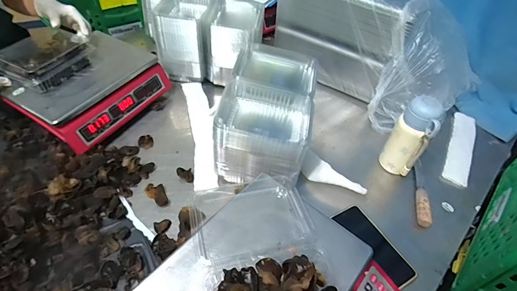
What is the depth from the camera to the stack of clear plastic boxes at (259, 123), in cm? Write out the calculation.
Edges: (254, 45), (253, 179)
Physical size across the view ≈ 28.8 cm
Size in the image = √((254 − 253)² + (179 − 45)²) = 134 px
Focal length ≈ 310 px
Distance = focal length × physical size ÷ size in the image = 310 × 28.8 ÷ 134 = 66.6 cm
